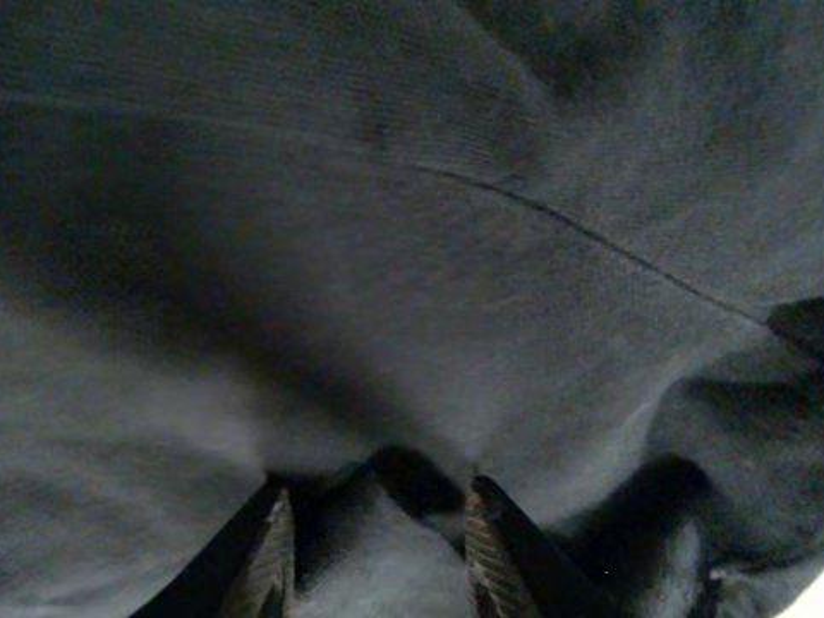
1. Check whether the dark cloth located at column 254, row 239 sits less than 3 cm away from the jaw tips.
no
